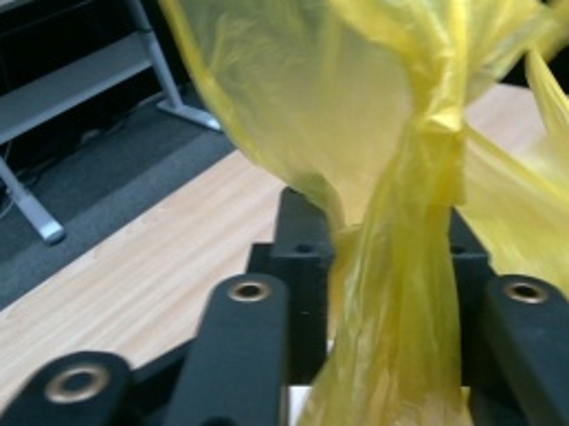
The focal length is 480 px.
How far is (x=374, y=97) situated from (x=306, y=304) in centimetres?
4.5

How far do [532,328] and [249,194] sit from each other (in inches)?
18.38

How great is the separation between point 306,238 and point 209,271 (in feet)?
1.20

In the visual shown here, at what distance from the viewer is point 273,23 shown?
0.332 feet

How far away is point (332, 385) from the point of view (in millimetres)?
83

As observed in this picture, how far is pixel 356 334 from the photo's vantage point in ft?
0.27

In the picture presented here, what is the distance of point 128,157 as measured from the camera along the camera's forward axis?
6.669 feet

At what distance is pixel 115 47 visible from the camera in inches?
78.55

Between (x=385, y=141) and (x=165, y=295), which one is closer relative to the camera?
(x=385, y=141)

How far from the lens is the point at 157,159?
197.3cm

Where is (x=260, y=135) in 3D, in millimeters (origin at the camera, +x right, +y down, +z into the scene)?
(-5, -18, 113)

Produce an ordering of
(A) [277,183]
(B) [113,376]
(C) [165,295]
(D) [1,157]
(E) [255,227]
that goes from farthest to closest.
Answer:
1. (D) [1,157]
2. (A) [277,183]
3. (E) [255,227]
4. (C) [165,295]
5. (B) [113,376]

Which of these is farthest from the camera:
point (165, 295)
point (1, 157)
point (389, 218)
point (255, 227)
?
point (1, 157)

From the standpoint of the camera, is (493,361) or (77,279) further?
(77,279)

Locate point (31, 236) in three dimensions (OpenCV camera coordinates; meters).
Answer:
(-0.892, 0.082, 1.752)

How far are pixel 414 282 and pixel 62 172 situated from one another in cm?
219.7

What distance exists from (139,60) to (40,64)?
369 millimetres

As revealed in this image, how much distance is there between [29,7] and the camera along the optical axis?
181.7cm

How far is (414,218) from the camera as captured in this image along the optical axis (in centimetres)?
8.0

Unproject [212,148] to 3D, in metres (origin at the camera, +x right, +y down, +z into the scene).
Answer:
(-0.286, -0.261, 1.938)

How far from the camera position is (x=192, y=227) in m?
0.50

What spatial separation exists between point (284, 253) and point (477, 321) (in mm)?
35

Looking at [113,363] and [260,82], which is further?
[260,82]
